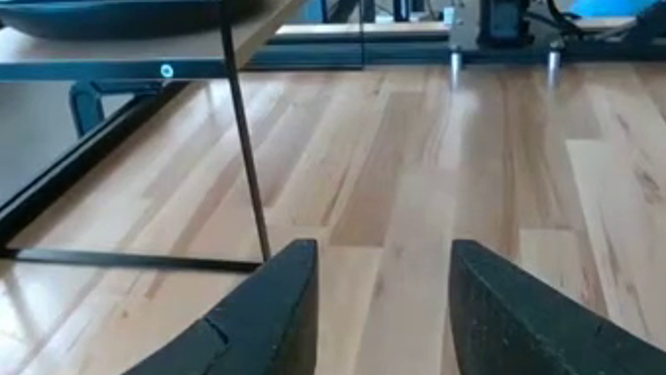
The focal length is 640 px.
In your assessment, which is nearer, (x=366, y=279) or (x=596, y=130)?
(x=366, y=279)

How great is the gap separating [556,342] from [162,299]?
35.9 centimetres

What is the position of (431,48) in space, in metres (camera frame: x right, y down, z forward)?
(0.117, -0.166, 0.751)

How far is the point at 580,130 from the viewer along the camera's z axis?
56.2cm

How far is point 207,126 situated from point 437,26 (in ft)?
1.19

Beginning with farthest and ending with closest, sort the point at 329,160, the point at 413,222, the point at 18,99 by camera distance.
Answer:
the point at 18,99, the point at 329,160, the point at 413,222

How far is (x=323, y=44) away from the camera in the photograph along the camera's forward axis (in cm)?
79.3

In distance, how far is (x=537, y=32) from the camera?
0.73 m

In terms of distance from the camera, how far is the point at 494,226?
43.9cm

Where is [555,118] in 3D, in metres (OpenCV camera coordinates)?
(0.207, -0.064, 0.588)

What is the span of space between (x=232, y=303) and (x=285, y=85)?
66.4cm

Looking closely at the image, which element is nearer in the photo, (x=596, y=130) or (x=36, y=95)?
(x=596, y=130)

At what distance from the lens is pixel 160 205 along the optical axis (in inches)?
20.01

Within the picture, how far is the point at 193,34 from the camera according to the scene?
0.35m

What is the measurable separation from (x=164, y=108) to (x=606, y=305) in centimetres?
50.1

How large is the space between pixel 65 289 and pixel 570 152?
0.40m

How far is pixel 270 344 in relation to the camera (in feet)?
0.23

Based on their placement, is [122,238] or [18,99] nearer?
[122,238]

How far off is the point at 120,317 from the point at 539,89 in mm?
470

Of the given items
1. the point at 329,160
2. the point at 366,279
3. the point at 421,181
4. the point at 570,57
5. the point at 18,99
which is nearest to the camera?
the point at 366,279

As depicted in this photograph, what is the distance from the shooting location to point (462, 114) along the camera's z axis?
61.1cm

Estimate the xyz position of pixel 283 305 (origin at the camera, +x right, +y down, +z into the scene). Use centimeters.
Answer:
(-0.6, 1.4, 7.9)

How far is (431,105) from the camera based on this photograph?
64.3 centimetres
